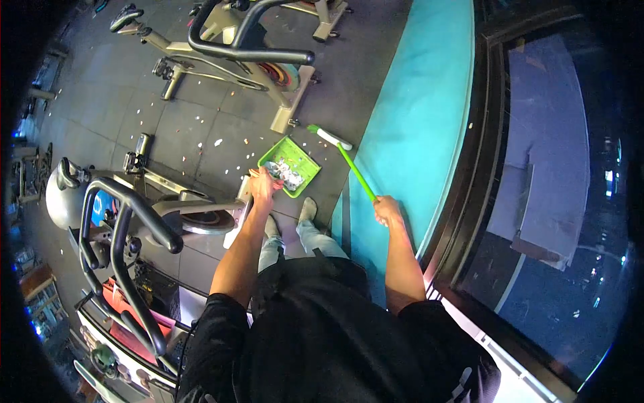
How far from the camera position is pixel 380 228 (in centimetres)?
77.2

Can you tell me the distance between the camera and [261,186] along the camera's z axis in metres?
0.484

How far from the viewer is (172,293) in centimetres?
114.4

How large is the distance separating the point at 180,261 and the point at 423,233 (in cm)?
167.3

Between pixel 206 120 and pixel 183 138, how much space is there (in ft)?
0.712

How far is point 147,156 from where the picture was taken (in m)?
1.140

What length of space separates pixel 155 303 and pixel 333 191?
154.0 cm

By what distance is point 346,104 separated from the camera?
125.9 centimetres

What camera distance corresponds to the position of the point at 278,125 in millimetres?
1146

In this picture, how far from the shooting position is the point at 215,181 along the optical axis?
48.80 inches

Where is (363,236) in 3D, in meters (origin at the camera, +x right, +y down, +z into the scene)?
(0.157, 0.146, 0.838)

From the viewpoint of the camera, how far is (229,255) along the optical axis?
1.207ft

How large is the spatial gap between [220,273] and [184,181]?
4.036 feet

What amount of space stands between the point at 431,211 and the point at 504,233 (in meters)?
1.145

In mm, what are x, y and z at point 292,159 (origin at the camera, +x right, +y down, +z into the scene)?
(-207, -265, 1284)

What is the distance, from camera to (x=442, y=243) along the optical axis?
0.446 metres

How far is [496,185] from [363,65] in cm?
126.5

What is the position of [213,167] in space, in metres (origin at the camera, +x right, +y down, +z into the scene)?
(-0.755, -0.228, 1.230)
